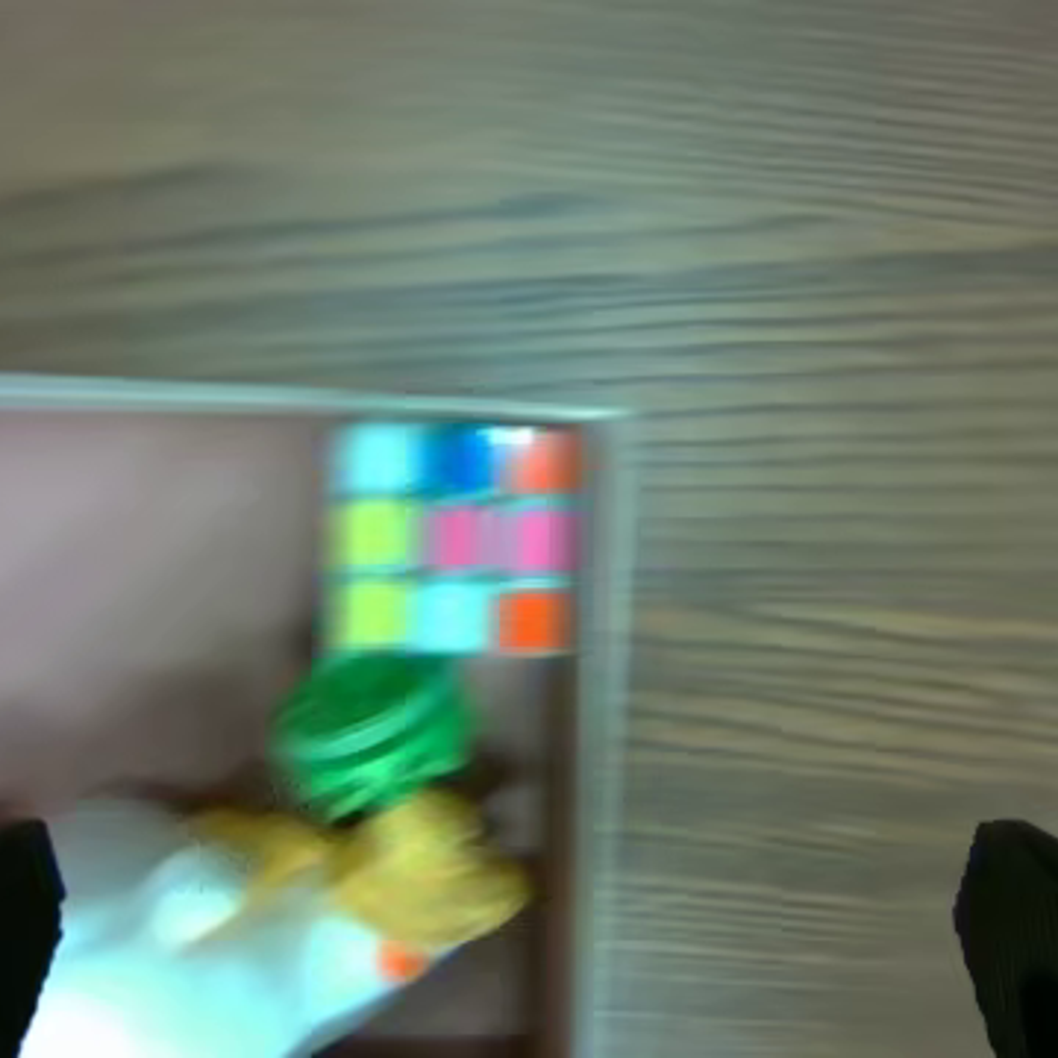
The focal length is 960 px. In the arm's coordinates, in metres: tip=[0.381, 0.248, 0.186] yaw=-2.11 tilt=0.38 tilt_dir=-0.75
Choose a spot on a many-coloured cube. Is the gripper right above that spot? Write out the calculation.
Many-coloured cube: at (454, 542)
Going straight down, the gripper lands at: (445, 634)
Offset right in the picture ≈ 0.002 m
Offset up in the picture ≈ 0.022 m
Picture right, in the arm's axes = (cos(yaw), sin(yaw)) = (cos(-2.11), sin(-2.11)) = (-0.513, -0.858)
Picture up, in the arm's axes = (-sin(yaw), cos(yaw)) = (0.858, -0.513)
Move = offset right × picture right + offset up × picture up = 0.002 × (-0.513, -0.858) + 0.022 × (0.858, -0.513) = (0.018, -0.013) m
New position = tip + move = (0.381, 0.248) + (0.018, -0.013) = (0.399, 0.235) m
Distance to move = √(0.018² + (-0.013)²) = 0.022 m
Lined up (within 0.02 m)? 0.022 ≥ 0.02, so no
